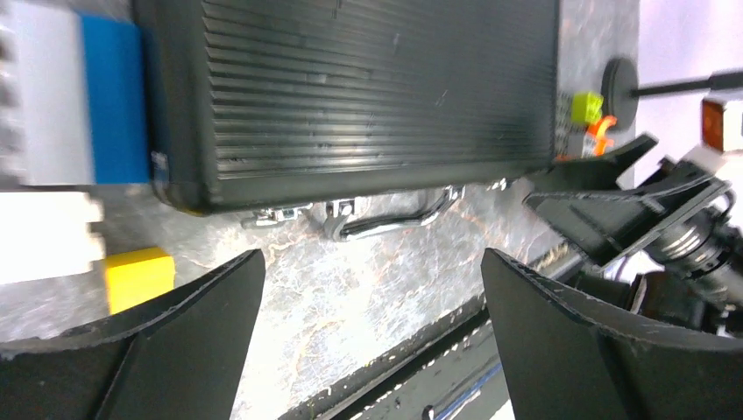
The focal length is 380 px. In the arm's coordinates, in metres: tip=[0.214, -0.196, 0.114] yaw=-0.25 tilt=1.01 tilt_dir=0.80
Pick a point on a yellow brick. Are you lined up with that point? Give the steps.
Yellow brick: pixel (140, 270)
Spot straight below the gripper: (267, 234)
Gap right in the picture ≈ -0.069 m
Gap up in the picture ≈ -0.009 m
Picture right, in the arm's axes = (cos(yaw), sin(yaw)) = (cos(-0.25), sin(-0.25)) = (0.969, -0.247)
Picture up, in the arm's axes = (-sin(yaw), cos(yaw)) = (0.247, 0.969)
Move = gap right · picture right + gap up · picture up = -0.069 · (0.969, -0.247) + (-0.009) · (0.247, 0.969) = (-0.069, 0.008) m
Target = tip + move = (0.214, -0.196) + (-0.069, 0.008) = (0.145, -0.188) m
Distance to move = √((-0.069)² + 0.008²) = 0.069 m
Lined up (within 0.02 m)? 0.069 ≥ 0.02, so no
